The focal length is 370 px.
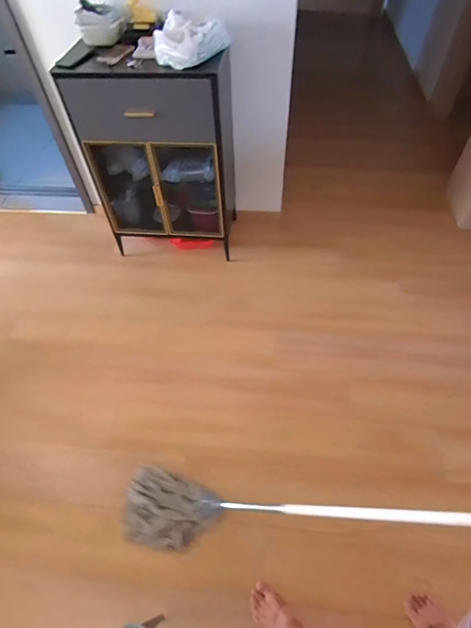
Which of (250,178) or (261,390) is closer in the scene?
(261,390)

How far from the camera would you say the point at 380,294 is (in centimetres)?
166.3

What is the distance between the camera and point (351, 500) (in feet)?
3.860

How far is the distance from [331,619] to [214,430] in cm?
63.8

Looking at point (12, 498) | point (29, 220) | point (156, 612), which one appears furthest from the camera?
point (29, 220)

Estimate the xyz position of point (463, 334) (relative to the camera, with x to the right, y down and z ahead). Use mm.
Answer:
(975, 88, 1567)

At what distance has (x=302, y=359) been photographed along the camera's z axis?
1547 millimetres

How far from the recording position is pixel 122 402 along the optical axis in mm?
1418

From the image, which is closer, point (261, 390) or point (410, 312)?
point (261, 390)

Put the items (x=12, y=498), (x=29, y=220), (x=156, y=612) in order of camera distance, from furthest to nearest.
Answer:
(x=29, y=220) → (x=12, y=498) → (x=156, y=612)

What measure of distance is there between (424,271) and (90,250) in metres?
1.584

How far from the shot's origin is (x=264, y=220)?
202.1cm

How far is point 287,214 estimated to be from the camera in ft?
6.678

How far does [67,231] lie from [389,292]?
156.1 cm

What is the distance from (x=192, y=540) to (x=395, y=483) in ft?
2.204

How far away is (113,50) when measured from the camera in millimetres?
1246

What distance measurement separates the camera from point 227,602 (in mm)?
1063

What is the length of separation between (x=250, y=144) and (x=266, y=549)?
1.598m

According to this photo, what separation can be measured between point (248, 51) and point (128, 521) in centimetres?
172.1

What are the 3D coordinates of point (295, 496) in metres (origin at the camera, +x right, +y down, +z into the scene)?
(0.193, 0.591, 1.189)

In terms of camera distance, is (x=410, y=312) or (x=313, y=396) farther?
(x=410, y=312)

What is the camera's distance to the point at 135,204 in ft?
5.389

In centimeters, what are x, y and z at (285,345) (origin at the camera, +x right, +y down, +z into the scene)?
(21.7, 13.5, 159.1)
